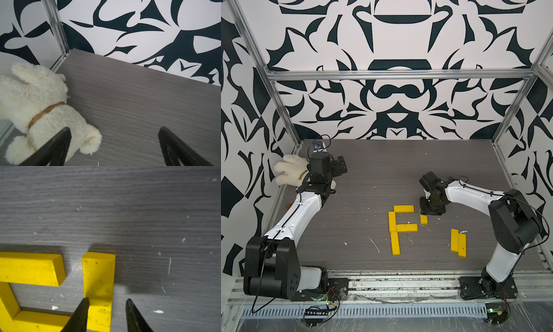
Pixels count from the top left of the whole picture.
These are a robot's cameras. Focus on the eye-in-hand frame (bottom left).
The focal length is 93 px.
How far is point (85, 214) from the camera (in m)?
0.081
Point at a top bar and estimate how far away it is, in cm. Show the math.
Position in the image: (23, 268)
Opposite edges: (23, 283), (24, 252)
Apparent size = sqrt((24 - 23)^2 + (283 - 252)^2) = 31 px
True size: about 3.2 cm
Depth = focal length * true size / apparent size = 93 * 3.2 / 31 = 9.6 cm
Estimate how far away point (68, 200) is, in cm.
7.8
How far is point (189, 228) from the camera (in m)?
0.074
